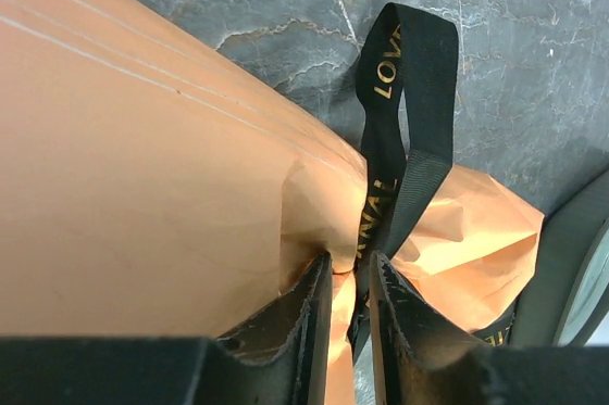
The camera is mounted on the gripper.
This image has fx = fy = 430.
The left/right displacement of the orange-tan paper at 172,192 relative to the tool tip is 51 millimeters left.
